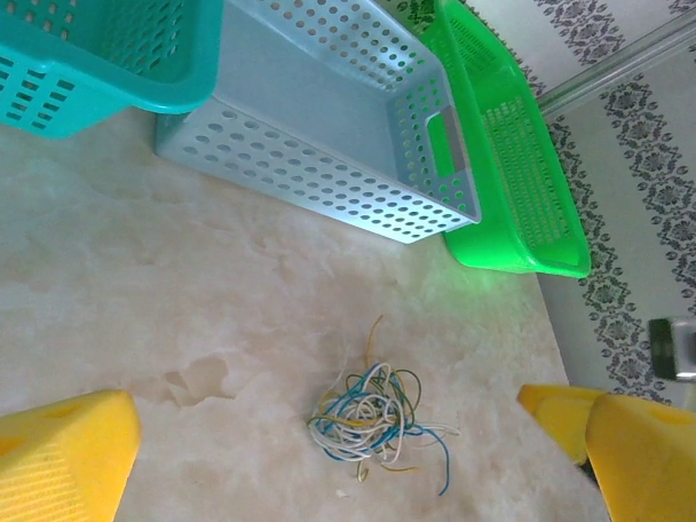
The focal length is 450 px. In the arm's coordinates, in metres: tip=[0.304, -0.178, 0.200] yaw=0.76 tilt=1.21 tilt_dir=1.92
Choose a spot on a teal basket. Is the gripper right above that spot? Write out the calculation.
Teal basket: pixel (97, 44)
Where the gripper would land: (58, 477)
Gap right in the image ~ -0.065 m (measured parallel to the ground, though from here the point appears right of the landing spot)
Gap up in the image ~ 0.236 m
Image right, in the arm's axes = (cos(yaw), sin(yaw)) = (cos(0.76), sin(0.76)) = (0.725, 0.689)
Image up, in the arm's axes = (-sin(yaw), cos(yaw)) = (-0.689, 0.725)
Move = gap right * image right + gap up * image up = -0.065 * (0.725, 0.689) + 0.236 * (-0.689, 0.725) = (-0.210, 0.126) m
Goal = tip + move = (0.304, -0.178) + (-0.210, 0.126) = (0.094, -0.052) m
Length of the move = sqrt((-0.210)**2 + 0.126**2) = 0.245 m
Lined up (within 0.02 m)? 0.245 >= 0.02, so no
